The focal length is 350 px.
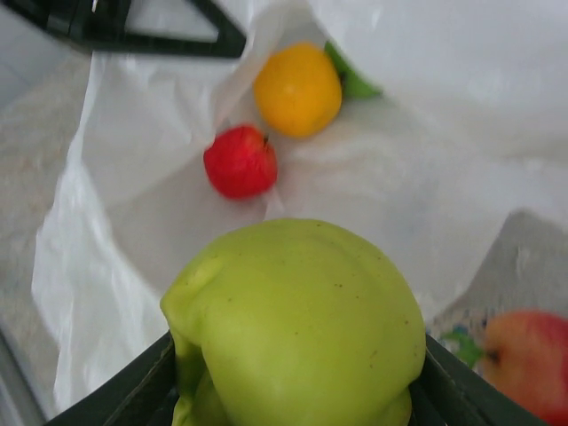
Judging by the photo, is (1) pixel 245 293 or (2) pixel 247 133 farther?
(2) pixel 247 133

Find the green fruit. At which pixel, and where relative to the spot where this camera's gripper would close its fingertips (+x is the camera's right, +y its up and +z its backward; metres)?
[297, 328], offset (0.000, 0.013, 0.028)

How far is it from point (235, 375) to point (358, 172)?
10.24 inches

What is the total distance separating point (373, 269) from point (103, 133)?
15.5cm

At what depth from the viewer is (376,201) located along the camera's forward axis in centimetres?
29.2

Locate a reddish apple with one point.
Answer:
(528, 364)

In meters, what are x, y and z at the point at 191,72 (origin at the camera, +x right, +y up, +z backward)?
(-0.053, 0.078, -0.192)

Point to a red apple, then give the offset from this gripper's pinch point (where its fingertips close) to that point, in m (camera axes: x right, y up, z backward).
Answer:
(240,161), offset (-0.039, 0.075, -0.178)

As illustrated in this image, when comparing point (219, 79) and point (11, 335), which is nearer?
point (219, 79)

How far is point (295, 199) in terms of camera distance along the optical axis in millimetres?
310

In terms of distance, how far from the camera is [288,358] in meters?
0.06

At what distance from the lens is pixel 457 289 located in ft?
0.81

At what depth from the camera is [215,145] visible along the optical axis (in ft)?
0.94

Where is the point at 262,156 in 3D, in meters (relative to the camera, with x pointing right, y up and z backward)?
(-0.020, 0.045, -0.273)

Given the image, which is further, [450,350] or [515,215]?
[515,215]

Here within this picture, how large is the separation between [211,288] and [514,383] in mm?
186

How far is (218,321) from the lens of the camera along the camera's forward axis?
0.07 meters

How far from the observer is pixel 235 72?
199 mm

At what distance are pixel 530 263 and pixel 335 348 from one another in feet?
0.80

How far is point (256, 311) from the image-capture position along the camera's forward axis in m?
0.07
